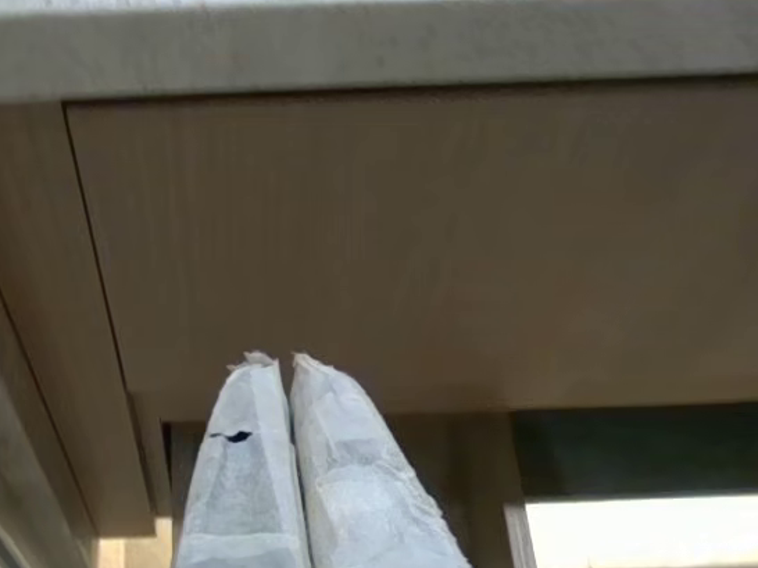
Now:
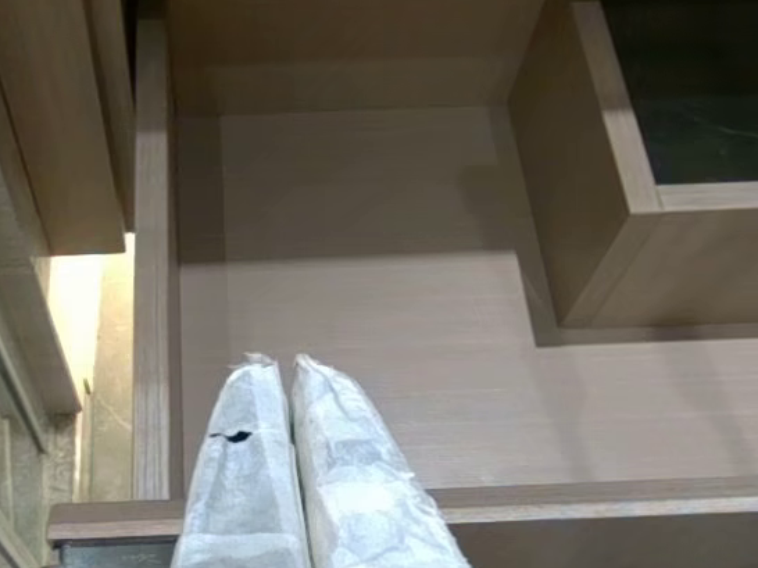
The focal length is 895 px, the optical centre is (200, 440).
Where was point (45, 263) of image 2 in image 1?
[90, 540]
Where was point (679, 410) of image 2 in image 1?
out of view
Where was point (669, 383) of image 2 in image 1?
out of view
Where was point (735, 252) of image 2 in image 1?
out of view
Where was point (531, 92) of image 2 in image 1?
[473, 438]
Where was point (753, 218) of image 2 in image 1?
out of view
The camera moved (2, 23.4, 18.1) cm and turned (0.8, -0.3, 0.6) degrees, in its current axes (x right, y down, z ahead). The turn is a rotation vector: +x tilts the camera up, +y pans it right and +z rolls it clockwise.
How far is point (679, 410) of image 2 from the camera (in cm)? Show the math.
Same point in image 1: out of view, so can't triangulate
Depth ~ 52.9 cm
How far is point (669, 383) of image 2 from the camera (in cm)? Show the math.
Same point in image 1: out of view, so can't triangulate
Depth ~ 53.7 cm
